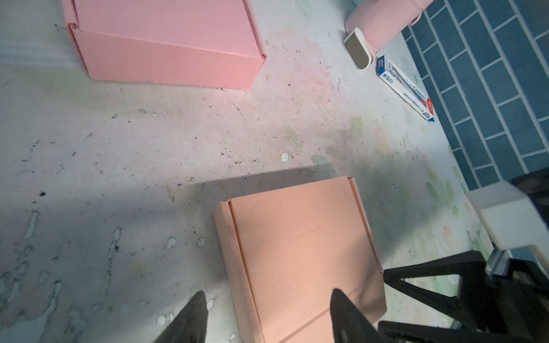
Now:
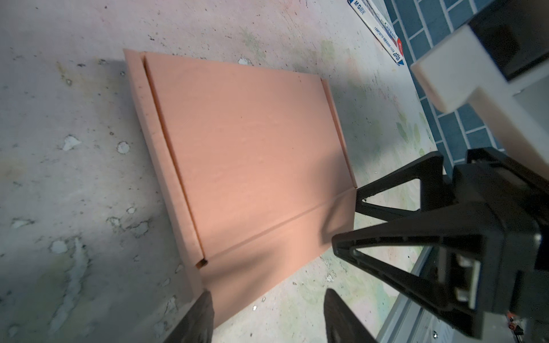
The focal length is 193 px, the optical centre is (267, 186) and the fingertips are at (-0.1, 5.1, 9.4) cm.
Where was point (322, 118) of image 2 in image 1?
[349, 213]
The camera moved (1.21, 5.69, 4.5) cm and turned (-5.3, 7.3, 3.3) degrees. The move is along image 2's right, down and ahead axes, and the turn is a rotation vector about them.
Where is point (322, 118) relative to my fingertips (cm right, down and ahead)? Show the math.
Same point in image 1: (349, 213)
Lens distortion: small, but non-square pixels can throw off triangulation
Estimated depth ≈ 17.2 cm
Right of the camera ≈ 4.9 cm
Down from the camera ≈ -5.7 cm
From the fingertips = (right, down, depth) - fingertips = (4.9, -5.7, 17.2) - (-0.1, 5.1, 9.4) = (5.0, -10.8, 7.8) cm
Between the fingers? no
